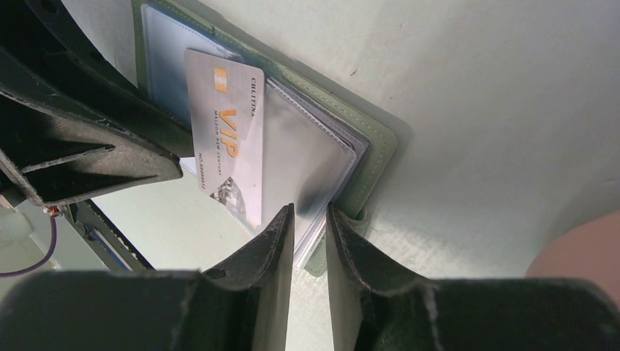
- What about the silvery-grey credit card @ (224,82), within 3 centimeters of the jaw tips? (Y/N)
- N
